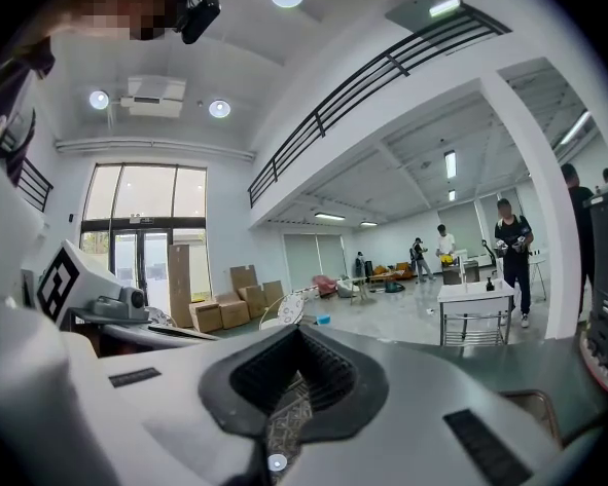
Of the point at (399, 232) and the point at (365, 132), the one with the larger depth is the point at (399, 232).
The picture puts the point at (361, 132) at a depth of 1.49 meters.
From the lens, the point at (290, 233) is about 4.77 meters away.
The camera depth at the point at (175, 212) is 3.07 meters.
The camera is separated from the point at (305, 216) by 4.40 meters.
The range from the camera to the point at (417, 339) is 1.56 meters.
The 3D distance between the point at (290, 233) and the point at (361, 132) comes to 3.58 meters.
